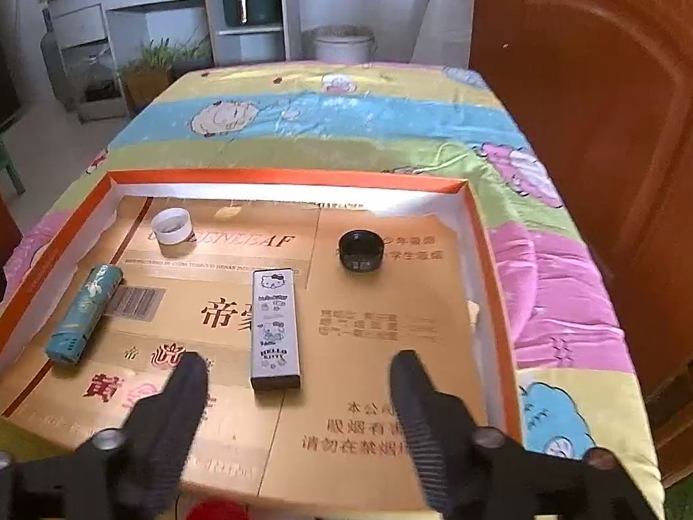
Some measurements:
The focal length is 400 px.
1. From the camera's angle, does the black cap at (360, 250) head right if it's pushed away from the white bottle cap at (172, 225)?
yes
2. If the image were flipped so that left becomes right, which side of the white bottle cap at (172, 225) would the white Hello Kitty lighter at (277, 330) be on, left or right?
left
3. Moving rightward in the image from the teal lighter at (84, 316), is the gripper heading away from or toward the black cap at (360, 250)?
toward
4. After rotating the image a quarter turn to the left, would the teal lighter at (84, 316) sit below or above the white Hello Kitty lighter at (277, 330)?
below
